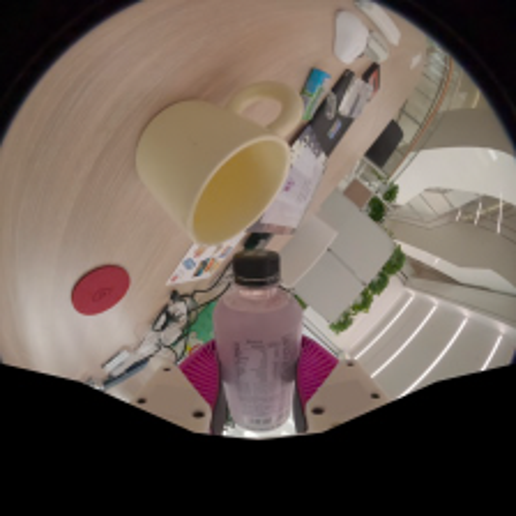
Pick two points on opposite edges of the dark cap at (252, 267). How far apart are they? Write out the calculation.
Physical size ≈ 2.3 cm
Opposite edges: (233, 267), (279, 267)
Apparent size = 279 − 233 = 46 px
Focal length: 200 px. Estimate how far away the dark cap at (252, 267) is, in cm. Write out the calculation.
Distance = focal length × physical size / apparent size = 200 × 2.3 / 46 = 10.0 cm
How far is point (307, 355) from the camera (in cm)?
11.1
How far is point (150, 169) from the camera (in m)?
0.111
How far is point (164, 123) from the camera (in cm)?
10.2
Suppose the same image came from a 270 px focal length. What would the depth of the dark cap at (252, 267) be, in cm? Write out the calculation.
Distance = focal length × physical size / apparent size = 270 × 2.3 / 46 = 13.5 cm
